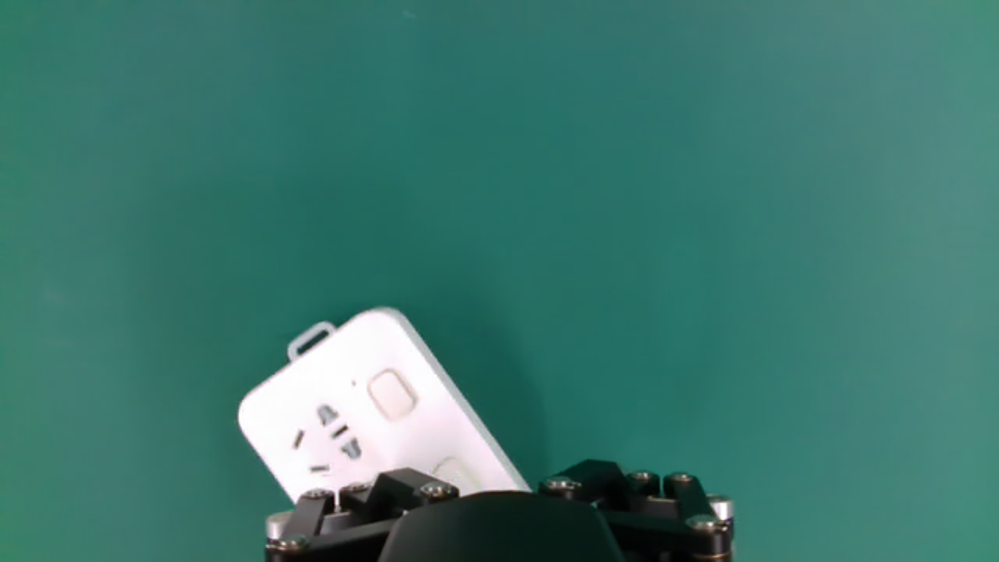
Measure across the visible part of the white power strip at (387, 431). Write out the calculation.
True size ≈ 7.5 cm
Opposite edges: (294, 499), (453, 384)
Size in pixels = √((453 - 294)² + (499 - 384)²) = 196 px
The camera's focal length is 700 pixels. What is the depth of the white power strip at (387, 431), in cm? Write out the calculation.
Distance from the camera = focal length × true size / size in pixels = 700 × 7.5 / 196 = 26.8 cm
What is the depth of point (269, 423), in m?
0.273
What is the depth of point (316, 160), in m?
0.298
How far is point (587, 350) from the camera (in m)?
0.298
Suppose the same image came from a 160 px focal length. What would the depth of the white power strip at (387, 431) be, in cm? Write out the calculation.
Distance from the camera = focal length × true size / size in pixels = 160 × 7.5 / 196 = 6.1 cm
